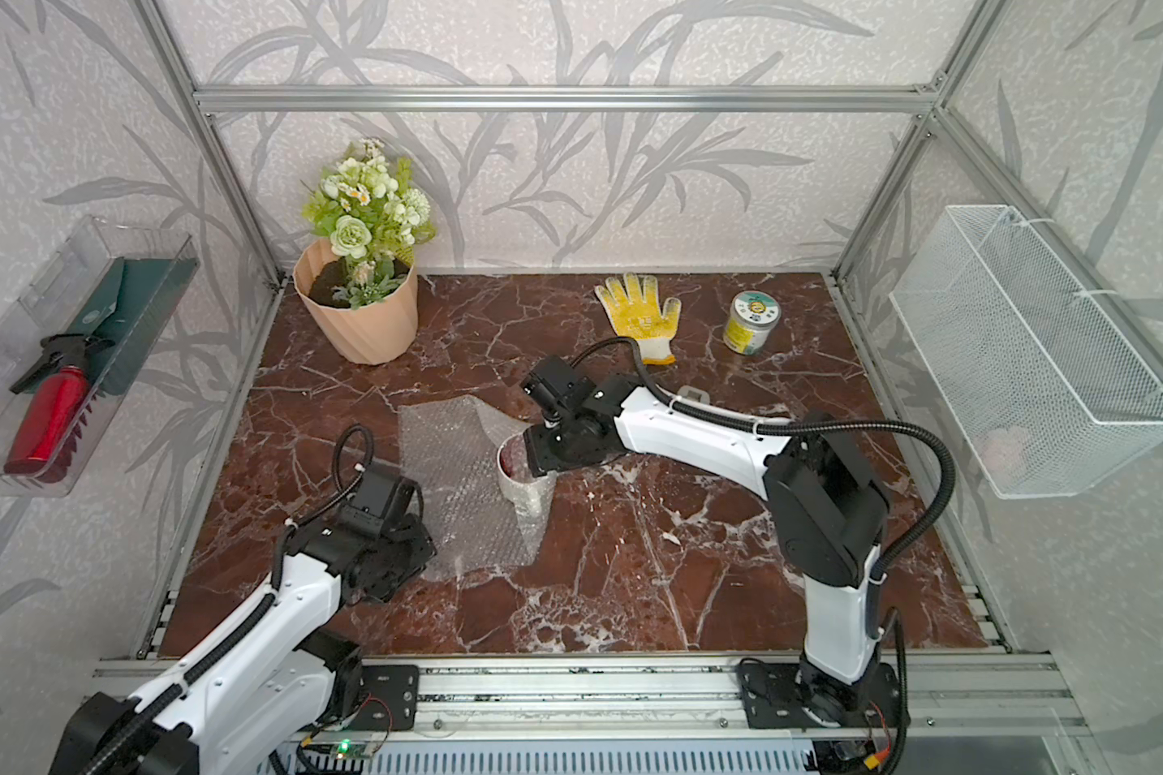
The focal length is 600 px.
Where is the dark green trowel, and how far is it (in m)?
(124, 308), 0.746 m
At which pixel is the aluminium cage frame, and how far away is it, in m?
(212, 103), 0.949 m
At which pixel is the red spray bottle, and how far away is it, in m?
(40, 445), 0.573 m
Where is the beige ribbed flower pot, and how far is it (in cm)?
(379, 334), 98.3 cm
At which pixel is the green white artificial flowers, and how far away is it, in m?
(366, 203), 0.917 m
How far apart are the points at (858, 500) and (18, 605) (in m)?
0.883
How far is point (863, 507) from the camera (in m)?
0.520
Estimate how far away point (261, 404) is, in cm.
103.4
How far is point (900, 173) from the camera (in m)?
1.051
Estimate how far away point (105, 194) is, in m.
0.803
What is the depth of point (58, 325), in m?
0.718
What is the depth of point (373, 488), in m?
0.678
